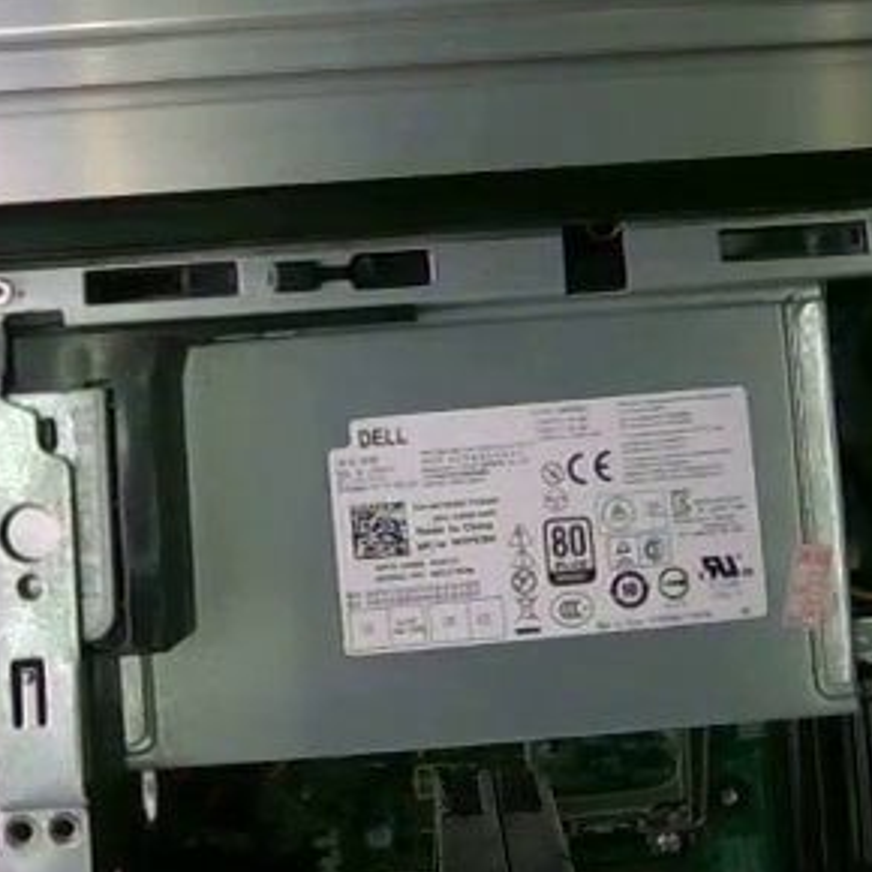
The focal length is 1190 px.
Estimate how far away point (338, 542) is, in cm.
21.5
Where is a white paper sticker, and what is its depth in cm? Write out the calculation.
Location: (542, 518)
Endpoints: (334, 540), (756, 501)
Size in the image = sqrt((756 - 334)^2 + (540 - 501)^2) = 424 px
True size: about 7.7 cm
Distance = focal length * true size / size in the image = 1190 * 7.7 / 424 = 21.6 cm
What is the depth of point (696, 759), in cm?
34.5
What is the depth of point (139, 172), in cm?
37.8
